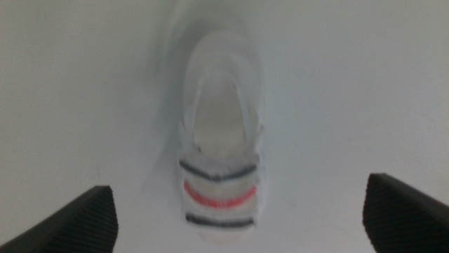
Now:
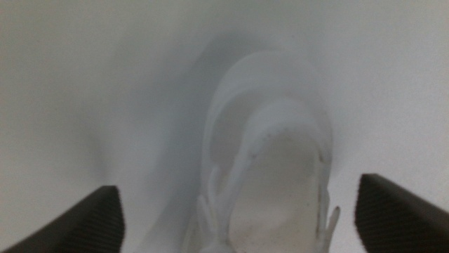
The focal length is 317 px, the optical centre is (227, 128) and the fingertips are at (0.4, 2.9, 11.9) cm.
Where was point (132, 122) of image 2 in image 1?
[139, 89]
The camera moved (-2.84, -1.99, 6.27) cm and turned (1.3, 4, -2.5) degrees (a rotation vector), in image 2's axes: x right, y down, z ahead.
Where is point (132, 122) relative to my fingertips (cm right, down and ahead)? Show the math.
In image 1: (139, 89)
Lens distortion: small
Corrected for the turn = (139, 89) rotated by (-1.3, -4, 2.5) degrees = (117, 91)
Shift in y = 91 - 122 = -31 px
Pixels from centre = 91 - 128 = -37 px
Depth = (focal length * move down - pixels from centre * move ahead) / shift = (317 * (-1.99) - (-37) * 6.27) / (-31) = (-630.83 - (-231.99)) / (-31) = -398.84 / (-31) = 12.9 cm
Right of the camera = (x - centre x) * depth / focal length = (132 - 227) * 12.9 / 317 = -3.9 cm
Down from the camera = (y - centre y) * depth / focal length = (122 - 128) * 12.9 / 317 = -0.2 cm
From the fingertips = (right, down, depth) - fingertips = (-3.9, -0.2, 12.9) - (0.4, 2.9, 11.9) = (-4.3, -3.1, 1.0) cm
If I closed now, would that point be between the fingertips? no
